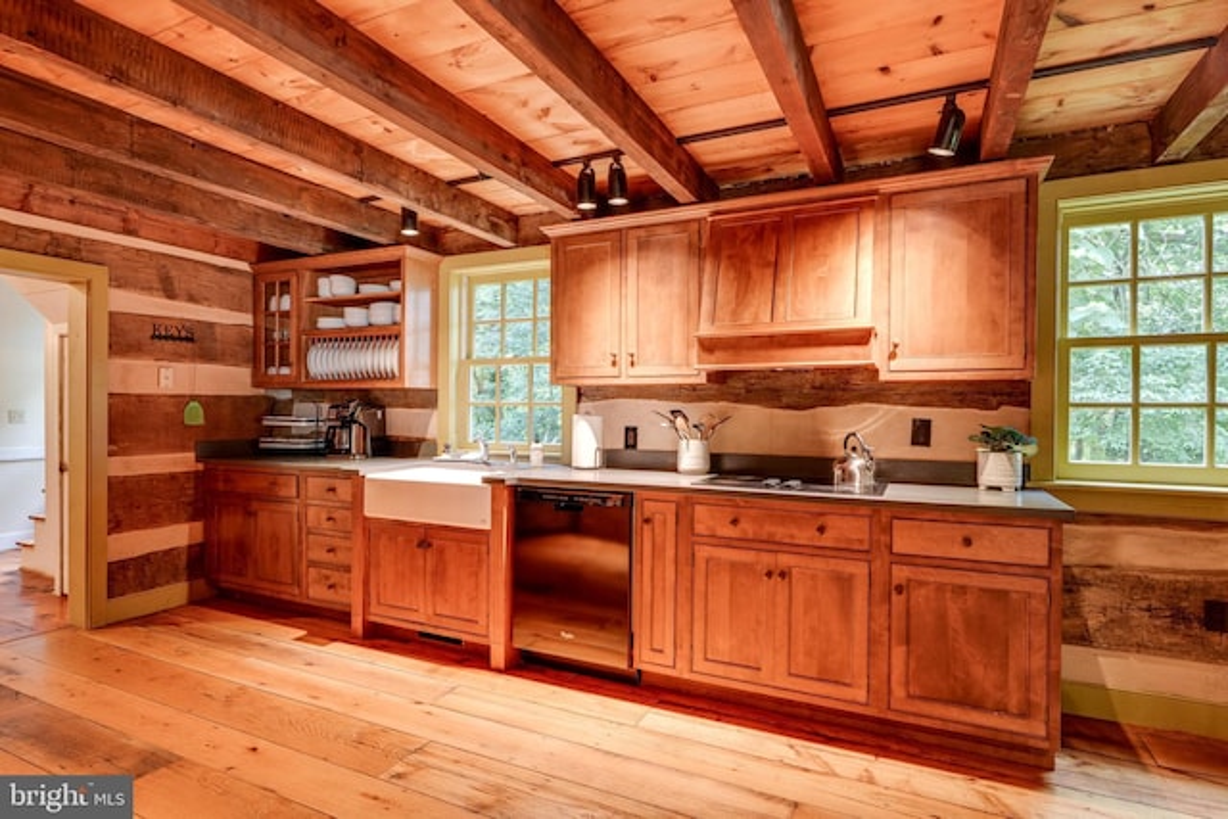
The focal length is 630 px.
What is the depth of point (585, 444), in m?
3.521
